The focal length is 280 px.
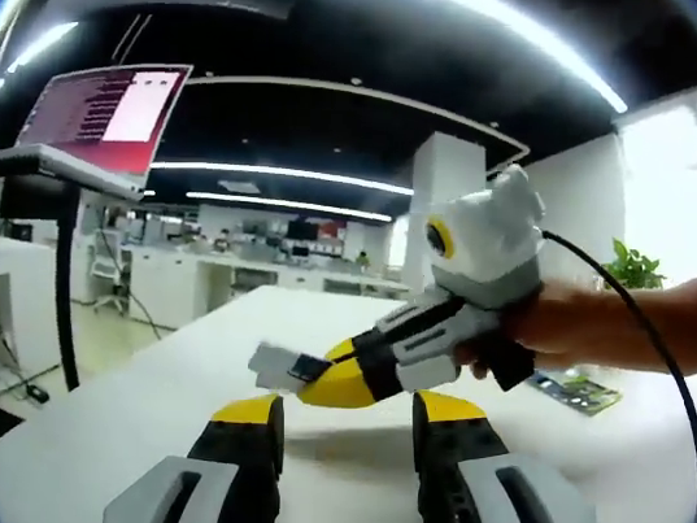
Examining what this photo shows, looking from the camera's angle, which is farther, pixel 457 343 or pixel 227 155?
pixel 227 155

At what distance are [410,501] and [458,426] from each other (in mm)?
77

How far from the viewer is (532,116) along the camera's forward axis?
2173mm

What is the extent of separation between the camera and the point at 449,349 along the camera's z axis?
0.471ft

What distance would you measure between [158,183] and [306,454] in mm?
6429

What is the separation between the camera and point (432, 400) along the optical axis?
3.96 inches

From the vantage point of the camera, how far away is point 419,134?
3.193 metres

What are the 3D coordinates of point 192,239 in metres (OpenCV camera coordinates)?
(-2.848, -0.424, 4.478)

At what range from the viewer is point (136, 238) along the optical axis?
3.911m

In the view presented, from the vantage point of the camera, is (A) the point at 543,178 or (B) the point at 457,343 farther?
(A) the point at 543,178

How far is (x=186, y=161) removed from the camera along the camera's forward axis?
435.3 cm

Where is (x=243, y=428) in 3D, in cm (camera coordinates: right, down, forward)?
(-3.4, 5.3, 7.2)

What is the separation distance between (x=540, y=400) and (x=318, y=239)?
4.898 meters

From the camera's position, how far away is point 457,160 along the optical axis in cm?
291.2

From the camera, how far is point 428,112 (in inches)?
104.40

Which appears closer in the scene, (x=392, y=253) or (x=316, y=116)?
(x=316, y=116)

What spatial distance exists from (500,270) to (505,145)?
370.8 cm

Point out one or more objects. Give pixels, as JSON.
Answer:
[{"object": "broad white table", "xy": [110, 423]}, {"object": "green potted plant", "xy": [630, 267]}, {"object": "flat patterned sheet", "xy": [576, 391]}]
